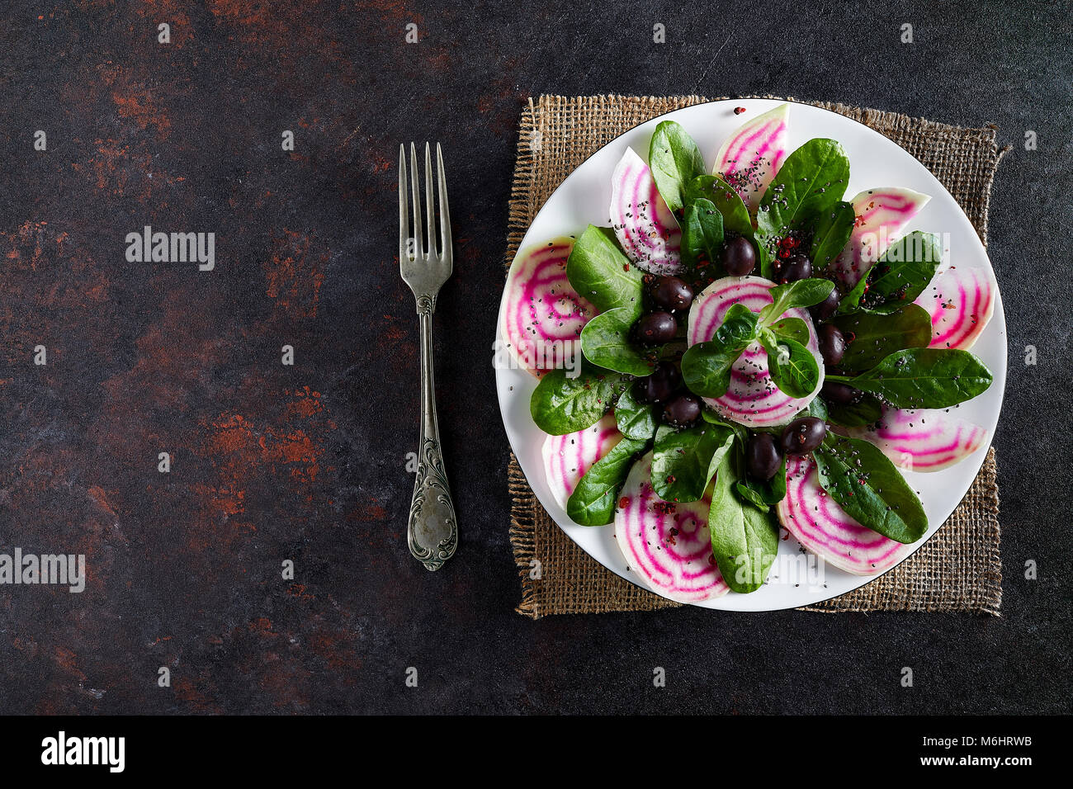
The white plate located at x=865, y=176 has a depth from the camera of 0.375 meters.
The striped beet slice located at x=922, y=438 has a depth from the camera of 0.364 meters.
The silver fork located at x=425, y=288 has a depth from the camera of 0.430 meters.
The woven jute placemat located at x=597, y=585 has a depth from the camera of 0.429 meters.
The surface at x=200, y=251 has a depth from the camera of 0.446 meters.
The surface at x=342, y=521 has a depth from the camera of 0.441 meters.
